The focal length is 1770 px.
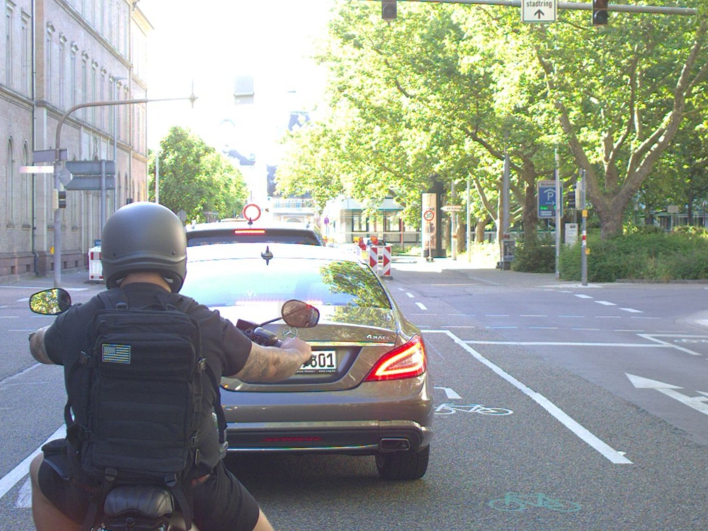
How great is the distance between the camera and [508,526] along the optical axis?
30.7 ft

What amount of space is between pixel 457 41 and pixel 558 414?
55.8 m

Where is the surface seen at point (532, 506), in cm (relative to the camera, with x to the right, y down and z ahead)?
(100, 134, 995)

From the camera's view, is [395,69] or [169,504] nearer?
[169,504]

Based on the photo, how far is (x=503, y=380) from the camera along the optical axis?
1841cm

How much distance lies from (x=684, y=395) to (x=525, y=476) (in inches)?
252

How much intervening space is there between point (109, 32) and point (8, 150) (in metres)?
26.9

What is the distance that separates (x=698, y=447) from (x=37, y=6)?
47842 mm

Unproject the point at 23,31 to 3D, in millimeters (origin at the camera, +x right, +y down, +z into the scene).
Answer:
(-10279, -7202, 54849)

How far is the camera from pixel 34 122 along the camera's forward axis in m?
57.2

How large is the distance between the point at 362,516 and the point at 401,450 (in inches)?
16.5

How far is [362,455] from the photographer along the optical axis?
9.72 metres

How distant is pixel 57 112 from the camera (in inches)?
2379

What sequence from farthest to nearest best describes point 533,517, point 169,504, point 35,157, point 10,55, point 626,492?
point 35,157
point 10,55
point 626,492
point 533,517
point 169,504

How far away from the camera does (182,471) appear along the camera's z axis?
4909mm

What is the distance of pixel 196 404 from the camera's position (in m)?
4.89

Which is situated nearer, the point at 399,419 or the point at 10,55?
the point at 399,419

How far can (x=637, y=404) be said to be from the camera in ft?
53.0

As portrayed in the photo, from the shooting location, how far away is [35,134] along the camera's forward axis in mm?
57433

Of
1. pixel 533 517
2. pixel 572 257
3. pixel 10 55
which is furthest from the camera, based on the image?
pixel 572 257

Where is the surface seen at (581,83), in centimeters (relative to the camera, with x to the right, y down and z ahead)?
(750, -594, 5861)

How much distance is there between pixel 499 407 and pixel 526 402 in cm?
59

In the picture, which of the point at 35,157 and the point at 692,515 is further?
the point at 35,157
